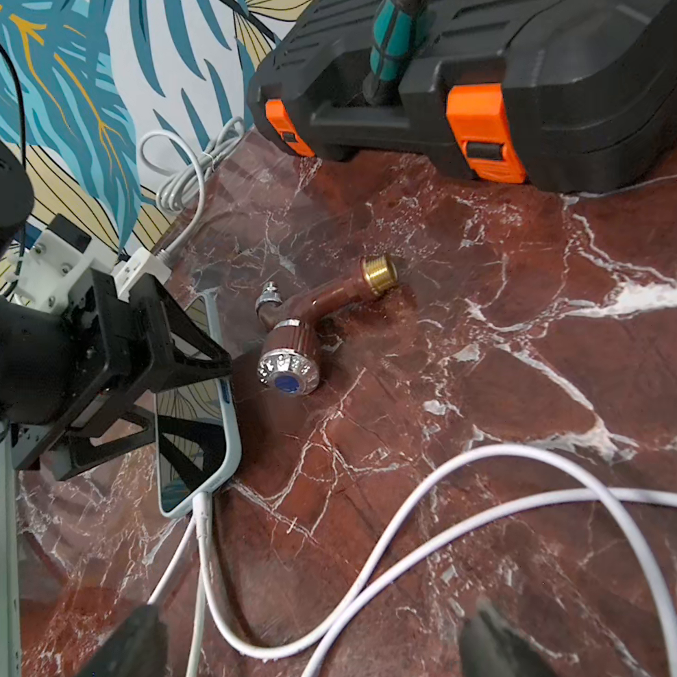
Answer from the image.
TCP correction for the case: 10.5 cm right / 10.8 cm up.
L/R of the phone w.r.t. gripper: Left.
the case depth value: 19.4 cm.
